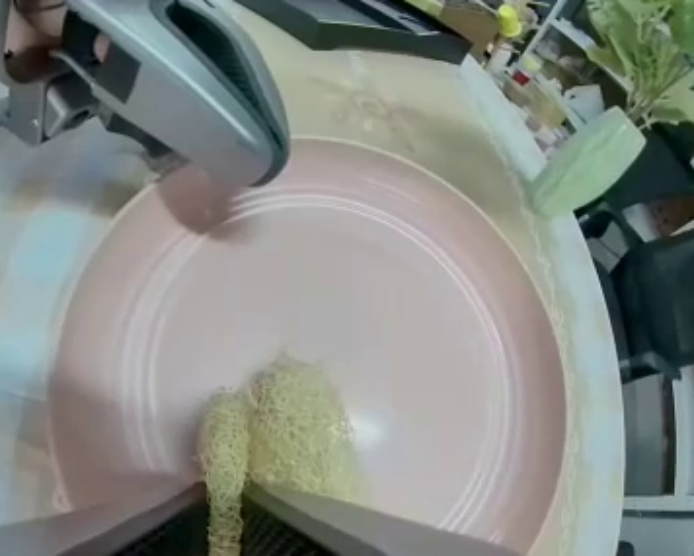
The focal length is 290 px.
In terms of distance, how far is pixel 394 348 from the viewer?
0.160m

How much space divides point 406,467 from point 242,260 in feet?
0.434

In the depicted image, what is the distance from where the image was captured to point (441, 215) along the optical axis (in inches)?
7.73

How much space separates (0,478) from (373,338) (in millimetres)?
203

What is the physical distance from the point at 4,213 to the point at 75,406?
0.503ft

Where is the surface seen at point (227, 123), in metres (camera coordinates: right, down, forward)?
(-0.037, -0.055, 0.094)

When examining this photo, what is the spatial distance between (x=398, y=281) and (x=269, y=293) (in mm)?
76

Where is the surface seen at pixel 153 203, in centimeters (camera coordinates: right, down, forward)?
(-8.4, -3.8, 11.5)

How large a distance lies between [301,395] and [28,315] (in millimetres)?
148

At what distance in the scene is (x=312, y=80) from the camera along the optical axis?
0.909ft

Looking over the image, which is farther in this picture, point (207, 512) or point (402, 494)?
point (402, 494)

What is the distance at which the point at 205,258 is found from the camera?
13.5 cm

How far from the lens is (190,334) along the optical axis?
116 mm

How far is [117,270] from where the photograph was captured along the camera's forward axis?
3.90 inches

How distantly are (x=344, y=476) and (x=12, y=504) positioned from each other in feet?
0.513

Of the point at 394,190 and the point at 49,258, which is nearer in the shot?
the point at 49,258

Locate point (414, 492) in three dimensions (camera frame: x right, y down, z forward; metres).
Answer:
(0.040, 0.100, 0.127)

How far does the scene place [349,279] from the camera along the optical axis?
16.7cm

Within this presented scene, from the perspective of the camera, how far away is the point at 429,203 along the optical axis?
0.195 metres

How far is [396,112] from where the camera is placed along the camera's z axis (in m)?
0.295

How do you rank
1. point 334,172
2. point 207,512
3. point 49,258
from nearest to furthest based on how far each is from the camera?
point 207,512
point 49,258
point 334,172

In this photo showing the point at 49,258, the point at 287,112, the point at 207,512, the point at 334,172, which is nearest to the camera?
the point at 207,512

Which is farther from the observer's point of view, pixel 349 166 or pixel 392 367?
pixel 349 166
